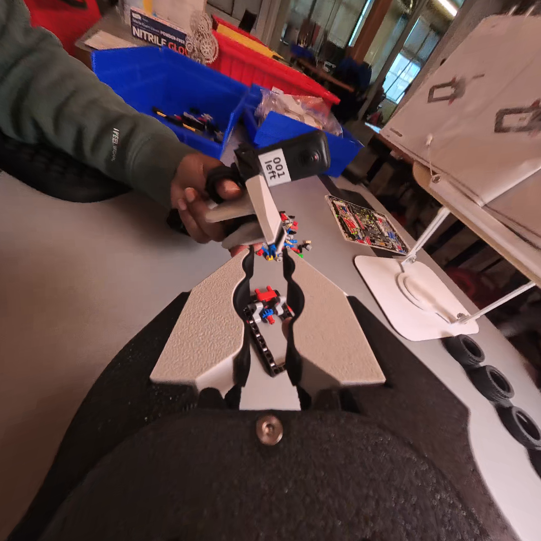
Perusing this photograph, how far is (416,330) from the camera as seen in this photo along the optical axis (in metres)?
0.345

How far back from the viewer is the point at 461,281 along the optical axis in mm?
1606

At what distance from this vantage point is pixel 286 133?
0.540 meters

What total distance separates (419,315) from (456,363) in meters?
0.079

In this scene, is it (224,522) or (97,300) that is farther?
(97,300)

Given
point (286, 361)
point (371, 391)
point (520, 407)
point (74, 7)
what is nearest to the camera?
point (371, 391)

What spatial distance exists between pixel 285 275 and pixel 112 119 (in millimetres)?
289

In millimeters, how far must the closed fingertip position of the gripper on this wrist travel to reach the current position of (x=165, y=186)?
184

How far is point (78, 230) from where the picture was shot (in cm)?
24.9

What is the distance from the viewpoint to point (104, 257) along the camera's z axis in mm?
239

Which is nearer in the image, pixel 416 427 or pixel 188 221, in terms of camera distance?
pixel 416 427

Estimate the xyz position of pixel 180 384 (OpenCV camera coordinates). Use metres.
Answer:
(-0.025, 0.031, 0.062)

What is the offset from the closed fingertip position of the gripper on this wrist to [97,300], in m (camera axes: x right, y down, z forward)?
(-0.159, 0.042, 0.056)

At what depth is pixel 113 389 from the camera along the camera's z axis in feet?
0.199

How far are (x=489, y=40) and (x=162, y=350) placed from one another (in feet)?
1.870

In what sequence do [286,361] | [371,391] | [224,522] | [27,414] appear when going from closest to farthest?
[224,522]
[371,391]
[286,361]
[27,414]

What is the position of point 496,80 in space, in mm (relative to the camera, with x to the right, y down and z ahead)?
(313, -263, 314)

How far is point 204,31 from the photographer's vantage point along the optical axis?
54.2 cm

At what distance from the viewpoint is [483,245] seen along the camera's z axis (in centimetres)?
158.2

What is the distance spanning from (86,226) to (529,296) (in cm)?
253.2

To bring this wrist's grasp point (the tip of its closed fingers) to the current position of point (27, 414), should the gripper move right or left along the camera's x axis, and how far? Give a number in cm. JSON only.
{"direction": "left", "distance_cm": 15.8}

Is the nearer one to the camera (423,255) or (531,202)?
(531,202)

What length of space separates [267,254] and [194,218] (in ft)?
0.411

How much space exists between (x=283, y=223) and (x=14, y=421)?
366mm

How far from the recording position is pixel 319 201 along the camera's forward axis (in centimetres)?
52.7

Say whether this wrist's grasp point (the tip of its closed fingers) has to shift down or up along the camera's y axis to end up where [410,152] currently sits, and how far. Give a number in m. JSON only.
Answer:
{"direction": "up", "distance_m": 0.186}

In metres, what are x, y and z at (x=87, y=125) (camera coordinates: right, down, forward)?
(-0.208, -0.165, 0.258)
